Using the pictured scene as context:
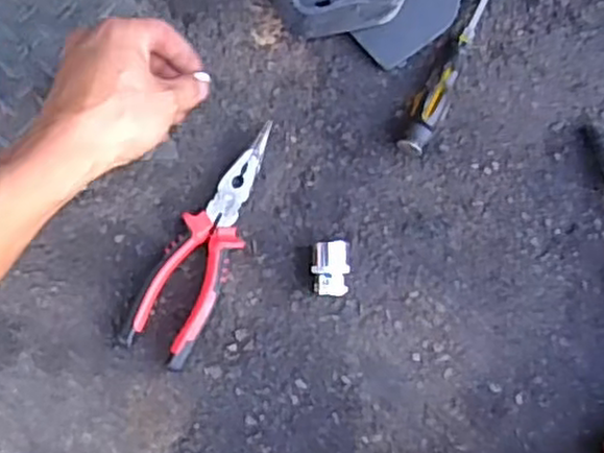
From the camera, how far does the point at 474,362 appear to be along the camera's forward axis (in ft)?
1.804

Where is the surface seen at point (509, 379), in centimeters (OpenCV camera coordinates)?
(15.2, 11.2, 54.9)

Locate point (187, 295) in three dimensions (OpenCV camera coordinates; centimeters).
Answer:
(-8.6, 5.1, 54.8)

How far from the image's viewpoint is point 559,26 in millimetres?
599

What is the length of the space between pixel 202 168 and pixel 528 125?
0.258m

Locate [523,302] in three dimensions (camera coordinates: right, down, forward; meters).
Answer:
(0.165, 0.056, 0.556)

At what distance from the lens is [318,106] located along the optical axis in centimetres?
57.4

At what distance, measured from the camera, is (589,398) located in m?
0.547

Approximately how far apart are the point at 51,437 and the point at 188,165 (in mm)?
224

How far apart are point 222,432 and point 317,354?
0.291ft

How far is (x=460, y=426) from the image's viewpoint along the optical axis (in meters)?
0.542

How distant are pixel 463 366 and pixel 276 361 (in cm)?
13.8

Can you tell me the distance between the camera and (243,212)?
0.561 meters

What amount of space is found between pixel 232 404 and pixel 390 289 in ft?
0.472

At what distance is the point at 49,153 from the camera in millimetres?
413

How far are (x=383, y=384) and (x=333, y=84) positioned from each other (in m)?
0.233

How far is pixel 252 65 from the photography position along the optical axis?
1.908ft

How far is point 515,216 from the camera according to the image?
0.567m
